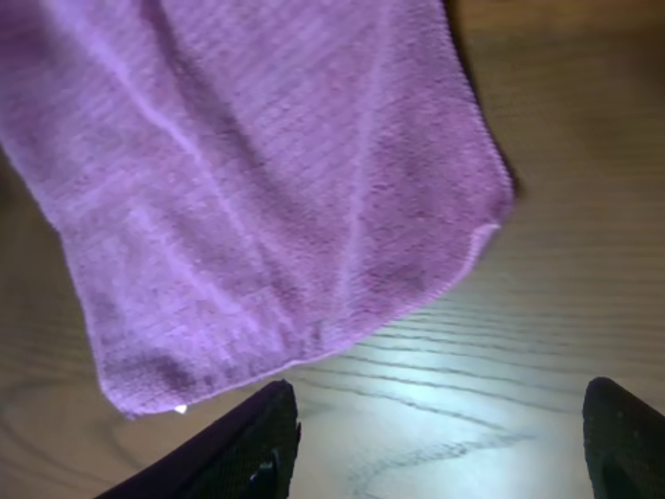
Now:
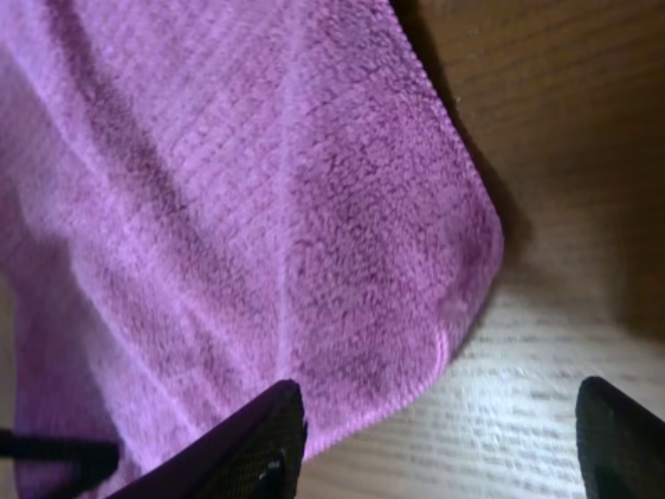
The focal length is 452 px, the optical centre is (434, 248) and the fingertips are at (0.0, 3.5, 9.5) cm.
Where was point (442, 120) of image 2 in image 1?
[475, 116]
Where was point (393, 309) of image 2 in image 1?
[432, 235]
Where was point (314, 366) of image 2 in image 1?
[378, 271]
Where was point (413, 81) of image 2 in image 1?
[461, 90]
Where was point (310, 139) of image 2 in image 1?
[392, 119]
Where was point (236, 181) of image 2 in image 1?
[311, 146]
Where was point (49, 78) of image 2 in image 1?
[136, 53]
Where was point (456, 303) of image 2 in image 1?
[477, 231]
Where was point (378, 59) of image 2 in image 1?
[442, 74]
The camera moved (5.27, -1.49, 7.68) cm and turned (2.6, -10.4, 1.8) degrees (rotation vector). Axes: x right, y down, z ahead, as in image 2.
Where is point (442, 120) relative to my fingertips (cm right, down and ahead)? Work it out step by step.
Same point in image 1: (475, 116)
Lens distortion: small
Corrected for the turn = (475, 116) rotated by (-2.6, 10.4, -1.8) degrees = (555, 132)
Shift in x = 555 − 442 = 113 px
Pixels from centre = 555 − 434 = 121 px
Depth = (focal length × move right − pixels from centre × move ahead) ÷ shift = (452 × 5.27 − 121 × 7.68) ÷ 113 = (2382.04 − 929.28) ÷ 113 = 1452.76 ÷ 113 = 12.9 cm
Right of the camera = (x − centre x) × depth ÷ focal length = (442 − 434) × 12.9 ÷ 452 = 0.2 cm
Down from the camera = (y − centre y) × depth ÷ focal length = (120 − 248) × 12.9 ÷ 452 = -3.7 cm
From the fingertips = (right, down, depth) − fingertips = (0.2, -3.7, 12.9) − (0.0, 3.5, 9.5) = (0.2, -7.2, 3.4) cm
Would closing now pinch that exact spot? no
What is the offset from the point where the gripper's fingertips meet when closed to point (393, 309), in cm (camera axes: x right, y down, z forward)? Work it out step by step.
Same point in image 1: (432, 235)
Lens distortion: small
Corrected for the turn = (432, 235) rotated by (-2.6, 10.4, -1.8) degrees = (515, 254)
Shift in x = 515 − 393 = 122 px
Pixels from centre = 515 − 434 = 81 px
Depth = (focal length × move right − pixels from centre × move ahead) ÷ shift = (452 × 5.27 − 81 × 7.68) ÷ 122 = (2382.04 − 622.08) ÷ 122 = 1759.96 ÷ 122 = 14.4 cm
Right of the camera = (x − centre x) × depth ÷ focal length = (393 − 434) × 14.4 ÷ 452 = -1.3 cm
Down from the camera = (y − centre y) × depth ÷ focal length = (309 − 248) × 14.4 ÷ 452 = 1.9 cm
From the fingertips = (right, down, depth) − fingertips = (-1.3, 1.9, 14.4) − (0.0, 3.5, 9.5) = (-1.3, -1.6, 4.9) cm
Would closing now pinch that exact spot? no
